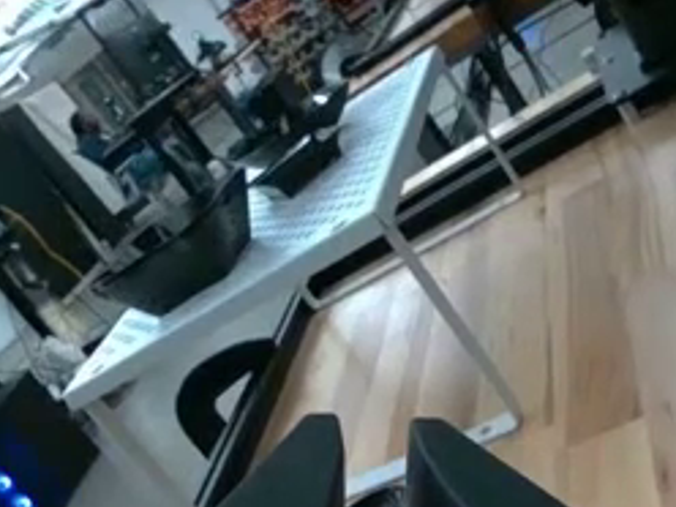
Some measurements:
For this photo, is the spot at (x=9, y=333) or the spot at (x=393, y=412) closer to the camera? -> the spot at (x=393, y=412)
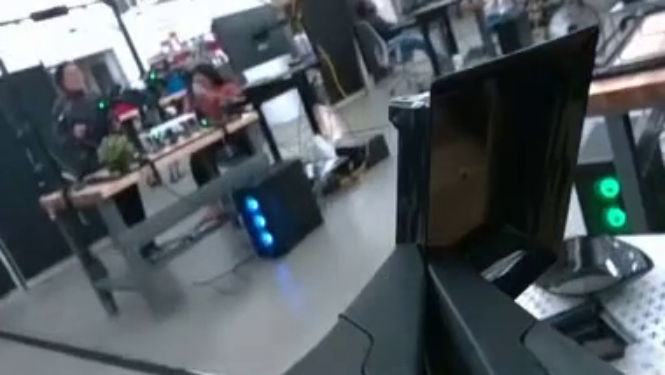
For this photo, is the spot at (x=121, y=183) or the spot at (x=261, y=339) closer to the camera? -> the spot at (x=261, y=339)
